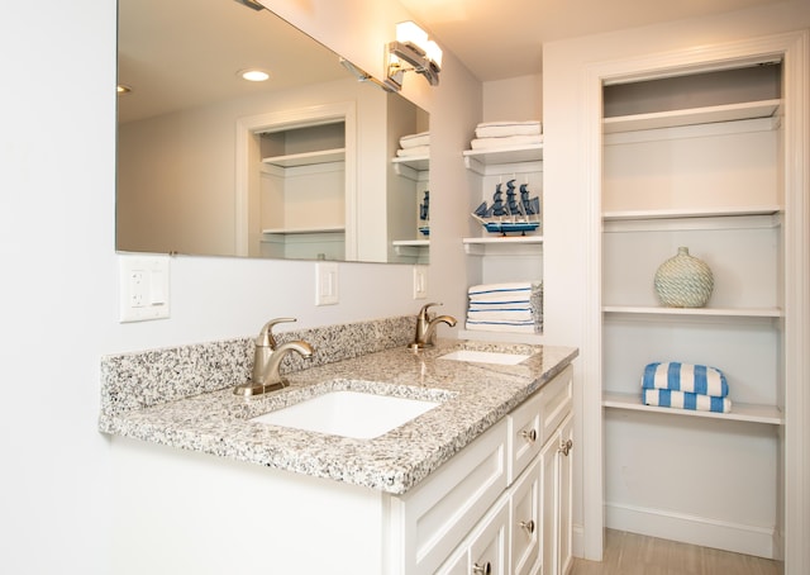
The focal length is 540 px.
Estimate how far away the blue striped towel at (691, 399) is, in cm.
225.4
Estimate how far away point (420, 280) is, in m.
2.12
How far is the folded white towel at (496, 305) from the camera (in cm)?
247.3
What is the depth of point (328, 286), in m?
1.55
